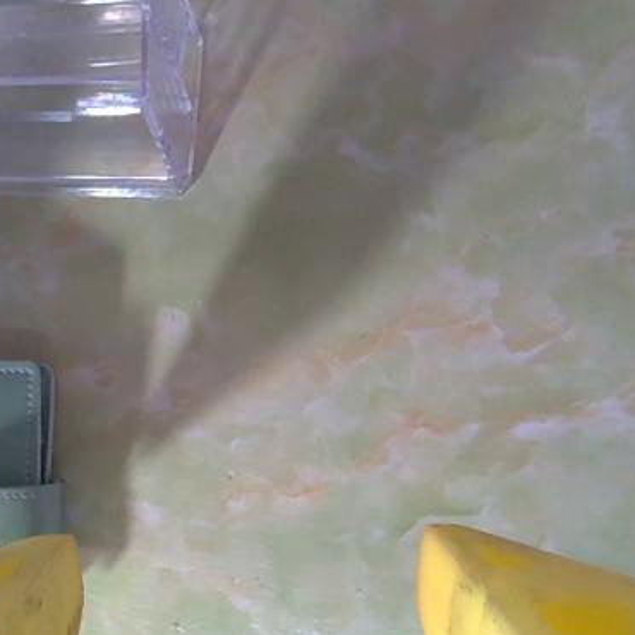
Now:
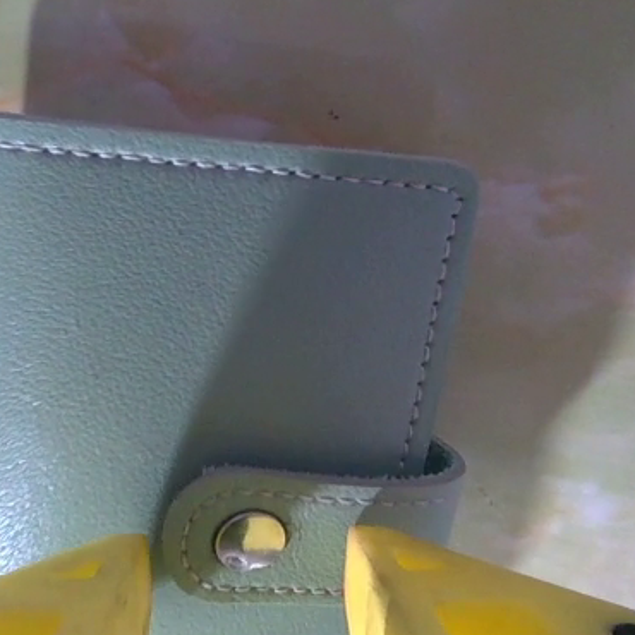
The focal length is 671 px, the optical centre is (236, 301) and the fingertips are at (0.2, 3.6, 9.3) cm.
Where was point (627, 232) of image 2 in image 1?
[132, 381]
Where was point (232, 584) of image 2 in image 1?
out of view
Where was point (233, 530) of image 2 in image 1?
out of view
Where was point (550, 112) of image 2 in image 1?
[91, 338]
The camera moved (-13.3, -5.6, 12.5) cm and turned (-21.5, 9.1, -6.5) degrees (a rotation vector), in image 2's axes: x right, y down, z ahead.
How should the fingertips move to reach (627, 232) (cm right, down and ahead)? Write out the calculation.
Same point in image 1: (132, 381)
Lens distortion: small
Without the rotation = (132, 381) rotated by (21.5, -9.1, 6.5) degrees = (19, 103)
Parallax in x = 19 - 627 = -608 px
Pixels from centre = 19 - 236 = -217 px
Depth = (focal length * move right - pixels from centre * move ahead) / parallax = (671 * (-13.3) - (-217) * 12.5) / (-608) = (-8924.3 - (-2712.5)) / (-608) = -6211.8 / (-608) = 10.2 cm
Right of the camera = (x - centre x) * depth / focal length = (627 - 236) * 10.2 / 671 = 5.9 cm
Down from the camera = (y - centre y) * depth / focal length = (232 - 301) * 10.2 / 671 = -1.0 cm
Offset = (right, down, depth) - fingertips = (5.9, -1.0, 10.2) - (0.2, 3.6, 9.3) = (5.7, -4.6, 0.9) cm
Between the fingers? no
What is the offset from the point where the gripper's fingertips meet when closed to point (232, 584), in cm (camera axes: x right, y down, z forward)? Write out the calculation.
Same point in image 1: out of view, so can't triangulate
Estimated depth ≈ 9.2 cm
Right of the camera = (x - centre x) * depth / focal length = (232 - 236) * 9.2 / 671 = -0.1 cm
Down from the camera = (y - centre y) * depth / focal length = (584 - 301) * 9.2 / 671 = 3.9 cm
Offset = (right, down, depth) - fingertips = (-0.1, 3.9, 9.2) - (0.2, 3.6, 9.3) = (-0.3, 0.3, -0.1) cm
Between the fingers? yes
